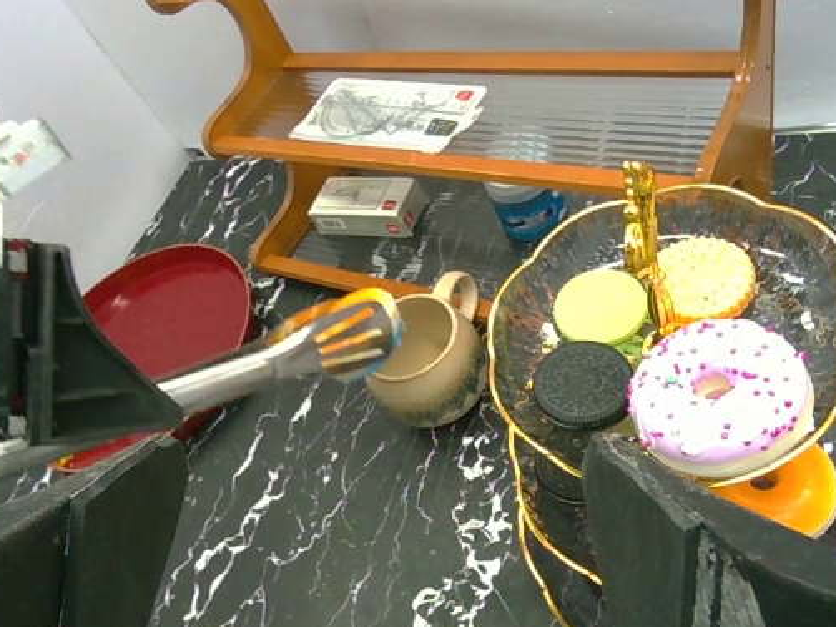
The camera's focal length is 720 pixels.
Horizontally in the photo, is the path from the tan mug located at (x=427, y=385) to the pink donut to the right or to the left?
right
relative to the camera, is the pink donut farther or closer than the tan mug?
closer
